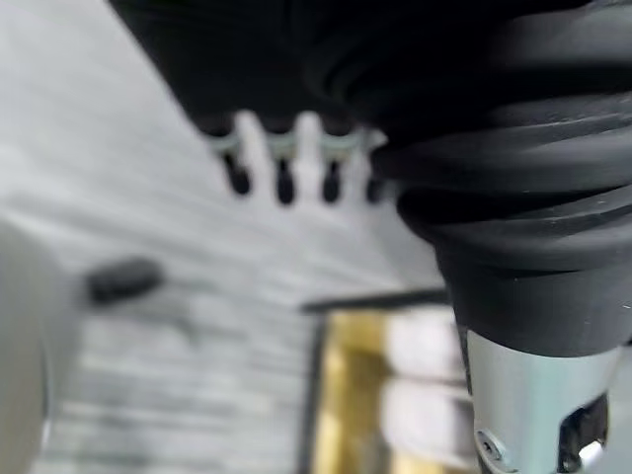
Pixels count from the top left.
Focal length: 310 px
Input: What's the range from the camera to the point at (490, 373) in cm? Round it.
Output: 11 cm.
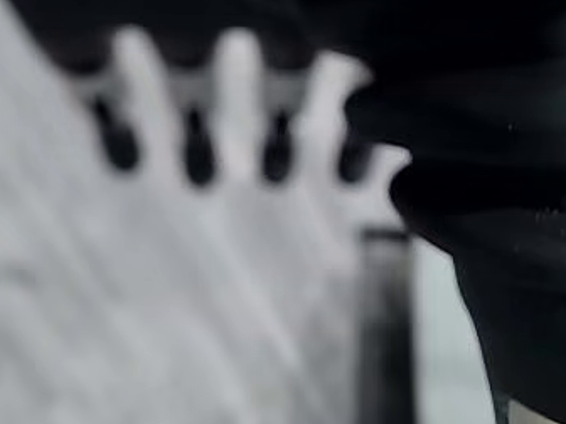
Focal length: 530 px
Input: What's the range from the camera to the point at (502, 276) in cm? Round it.
Output: 8 cm.
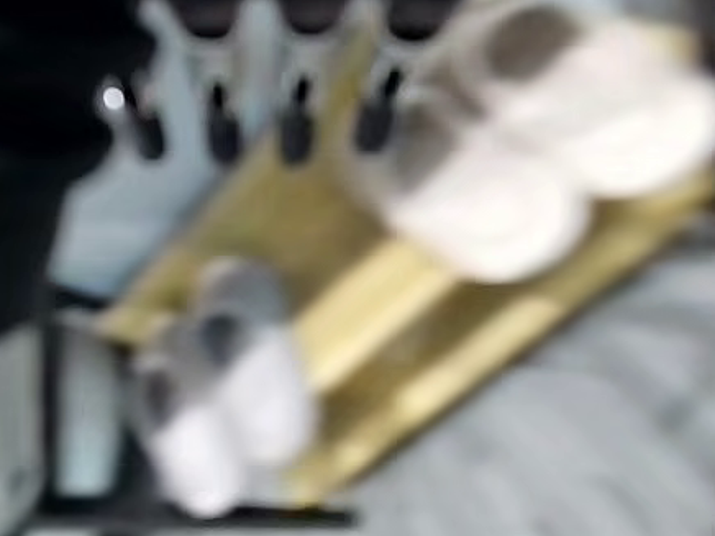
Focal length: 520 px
Input: What's the range from the camera to the point at (686, 12) in cm? Round it.
Output: 34 cm.
